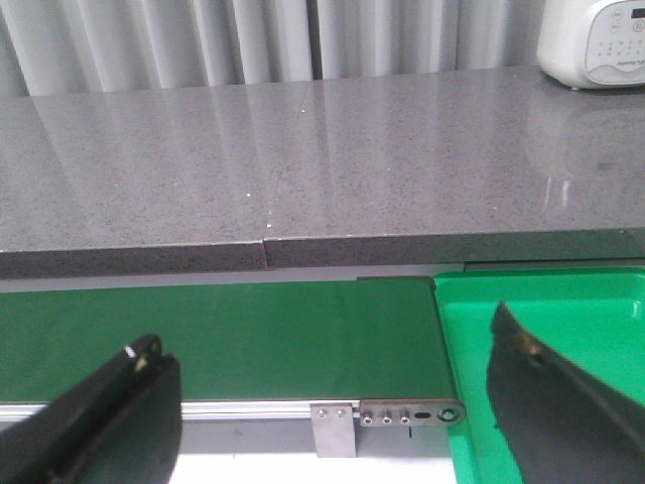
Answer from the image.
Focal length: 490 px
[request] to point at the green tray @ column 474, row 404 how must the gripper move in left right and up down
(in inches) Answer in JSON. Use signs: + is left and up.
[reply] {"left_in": -5.5, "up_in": -9.6}
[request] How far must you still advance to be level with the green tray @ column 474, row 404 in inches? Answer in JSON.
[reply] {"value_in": 11.1}
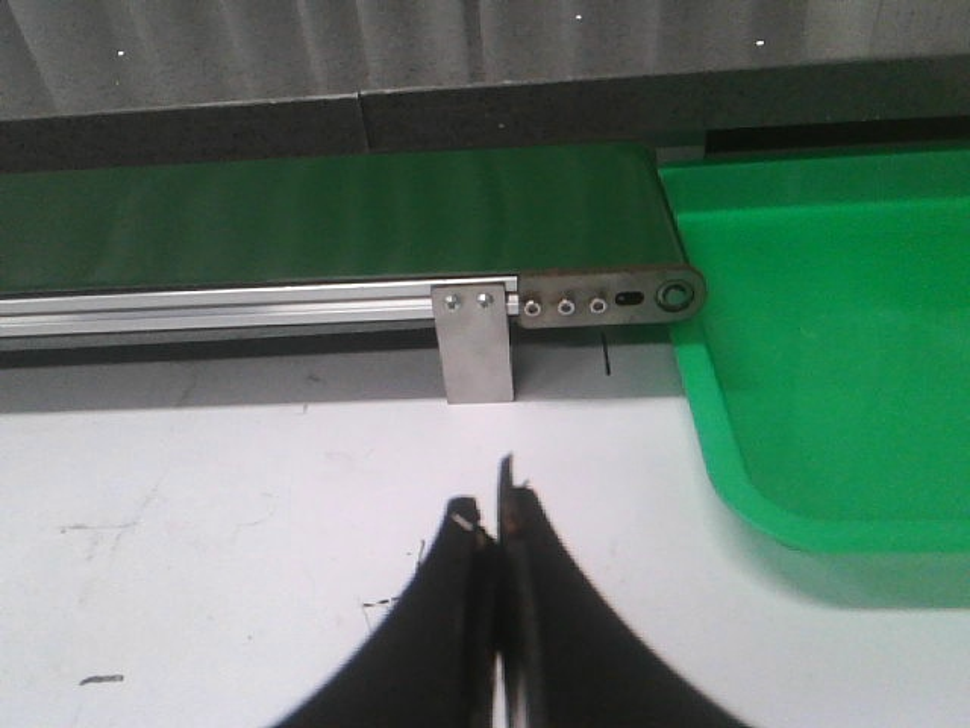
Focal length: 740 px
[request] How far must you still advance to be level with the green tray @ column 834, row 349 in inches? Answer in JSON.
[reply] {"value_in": 10.1}
